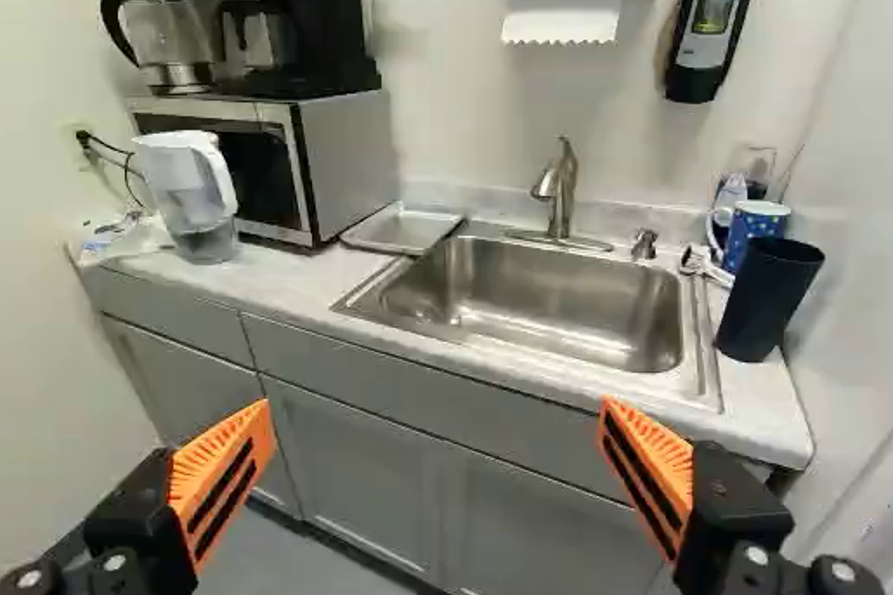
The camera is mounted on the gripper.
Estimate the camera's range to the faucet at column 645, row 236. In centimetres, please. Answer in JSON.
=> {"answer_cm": 88.4}
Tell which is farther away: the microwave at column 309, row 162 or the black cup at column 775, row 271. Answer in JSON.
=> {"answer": "microwave"}
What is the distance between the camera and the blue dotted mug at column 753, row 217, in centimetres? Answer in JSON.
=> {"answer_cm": 72.8}
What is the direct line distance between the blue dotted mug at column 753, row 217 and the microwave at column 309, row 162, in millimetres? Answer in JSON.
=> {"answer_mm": 825}
